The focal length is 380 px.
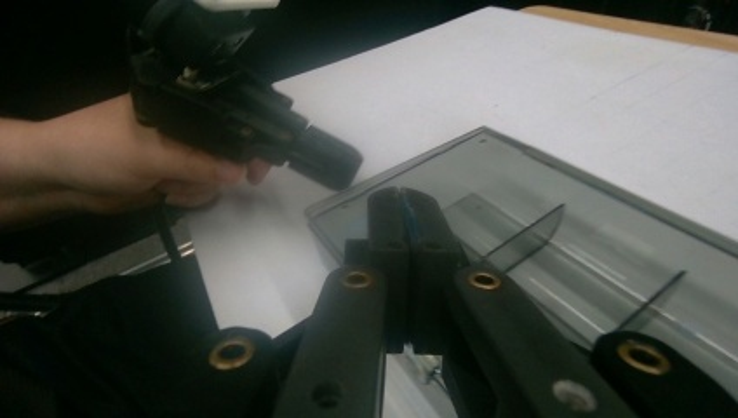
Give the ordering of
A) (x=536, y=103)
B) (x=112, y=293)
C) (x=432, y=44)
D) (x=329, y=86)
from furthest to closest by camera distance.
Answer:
1. (x=432, y=44)
2. (x=329, y=86)
3. (x=536, y=103)
4. (x=112, y=293)

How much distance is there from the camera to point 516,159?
278 mm

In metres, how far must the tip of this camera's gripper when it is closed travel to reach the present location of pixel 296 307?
0.12

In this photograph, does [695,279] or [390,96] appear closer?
[695,279]

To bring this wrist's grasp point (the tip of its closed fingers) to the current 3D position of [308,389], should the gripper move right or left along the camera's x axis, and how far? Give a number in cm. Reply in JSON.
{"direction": "left", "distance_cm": 1.6}

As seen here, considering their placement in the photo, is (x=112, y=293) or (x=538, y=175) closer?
(x=538, y=175)

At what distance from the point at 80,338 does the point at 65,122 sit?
150 mm

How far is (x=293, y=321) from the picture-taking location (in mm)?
201

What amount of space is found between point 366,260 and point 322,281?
144mm

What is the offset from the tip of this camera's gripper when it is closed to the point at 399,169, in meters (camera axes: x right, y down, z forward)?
(0.015, -0.036, 0.176)

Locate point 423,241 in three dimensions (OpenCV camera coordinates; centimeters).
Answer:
(1.2, 0.7, 7.9)

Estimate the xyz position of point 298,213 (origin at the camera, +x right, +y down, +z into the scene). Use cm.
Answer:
(-4.9, 0.3, 26.7)

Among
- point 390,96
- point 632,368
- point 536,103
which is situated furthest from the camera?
point 390,96

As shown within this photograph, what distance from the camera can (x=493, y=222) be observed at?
0.23 m

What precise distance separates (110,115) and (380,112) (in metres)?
0.22

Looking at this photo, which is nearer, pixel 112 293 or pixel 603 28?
pixel 112 293

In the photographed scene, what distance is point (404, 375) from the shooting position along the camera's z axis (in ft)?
0.56

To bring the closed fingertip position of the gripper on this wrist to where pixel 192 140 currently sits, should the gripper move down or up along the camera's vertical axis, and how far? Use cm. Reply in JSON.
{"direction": "up", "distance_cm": 4.5}

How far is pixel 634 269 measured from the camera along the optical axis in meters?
0.19

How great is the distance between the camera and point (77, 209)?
0.27 meters

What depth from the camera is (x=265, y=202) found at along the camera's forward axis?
282 millimetres

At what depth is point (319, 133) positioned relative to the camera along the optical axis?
0.741 ft

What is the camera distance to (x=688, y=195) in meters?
0.23

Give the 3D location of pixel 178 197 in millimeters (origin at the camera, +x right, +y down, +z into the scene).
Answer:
(-134, -8, 266)

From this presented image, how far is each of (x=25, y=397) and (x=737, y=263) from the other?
41.0cm

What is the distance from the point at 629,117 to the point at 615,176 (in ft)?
0.27

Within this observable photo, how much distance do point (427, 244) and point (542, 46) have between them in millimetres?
438
